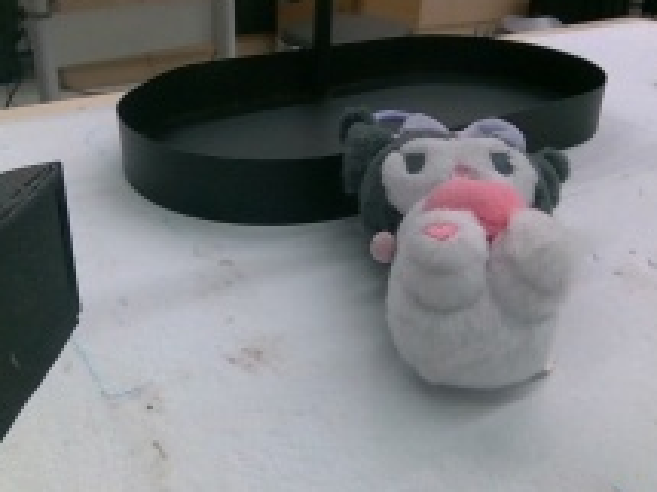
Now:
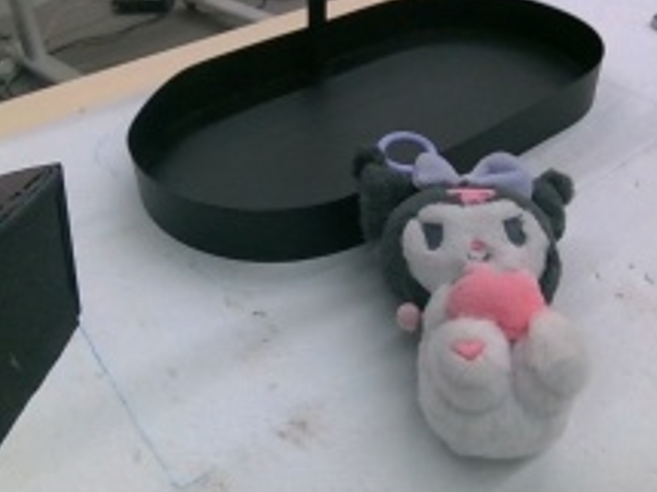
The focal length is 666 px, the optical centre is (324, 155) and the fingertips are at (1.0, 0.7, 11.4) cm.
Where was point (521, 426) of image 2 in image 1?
[498, 331]
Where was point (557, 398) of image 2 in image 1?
[539, 296]
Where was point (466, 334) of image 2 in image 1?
[438, 220]
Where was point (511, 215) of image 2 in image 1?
[499, 150]
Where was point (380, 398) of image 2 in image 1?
[347, 338]
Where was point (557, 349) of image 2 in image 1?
[539, 235]
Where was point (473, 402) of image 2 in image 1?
[444, 293]
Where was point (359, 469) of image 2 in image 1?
[314, 395]
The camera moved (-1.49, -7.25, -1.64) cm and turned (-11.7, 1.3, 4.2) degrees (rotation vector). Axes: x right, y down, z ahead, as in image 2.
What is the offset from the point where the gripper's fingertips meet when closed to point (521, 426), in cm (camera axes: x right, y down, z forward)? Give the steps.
In image 1: (498, 331)
Lens distortion: small
With the camera's turn undone = (498, 331) rotated by (11.7, -1.3, -4.2) degrees = (484, 179)
Disparity in y = 179 - 426 = -247 px
Pixels from centre = 179 - 155 = 24 px
Depth = (focal length · move down - pixels from centre · move ahead) / disparity = (666 · (-7.25) - 24 · (-1.64)) / (-247) = (-4828.5 - (-39.36)) / (-247) = -4789.14 / (-247) = 19.4 cm
Right of the camera = (x - centre x) · depth / focal length = (521 - 324) · 19.4 / 666 = 5.7 cm
Down from the camera = (y - centre y) · depth / focal length = (426 - 155) · 19.4 / 666 = 7.9 cm
From the fingertips = (right, down, depth) - fingertips = (5.7, 7.9, 19.4) - (1.0, 0.7, 11.4) = (4.7, 7.2, 8.0) cm
Would the fingertips close on that exact spot? no
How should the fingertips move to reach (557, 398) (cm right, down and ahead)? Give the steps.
In image 1: (539, 296)
Lens distortion: small
With the camera's turn undone = (539, 296) rotated by (11.7, -1.3, -4.2) degrees = (523, 143)
Disparity in y = 143 - 398 = -255 px
Pixels from centre = 143 - 155 = -12 px
Depth = (focal length · move down - pixels from centre · move ahead) / disparity = (666 · (-7.25) - (-12) · (-1.64)) / (-255) = (-4828.5 - 19.68) / (-255) = -4848.18 / (-255) = 19.0 cm
Right of the camera = (x - centre x) · depth / focal length = (557 - 324) · 19.0 / 666 = 6.6 cm
Down from the camera = (y - centre y) · depth / focal length = (398 - 155) · 19.0 / 666 = 6.9 cm
From the fingertips = (right, down, depth) - fingertips = (6.6, 6.9, 19.0) - (1.0, 0.7, 11.4) = (5.6, 6.2, 7.6) cm
Would the fingertips close on that exact spot? no
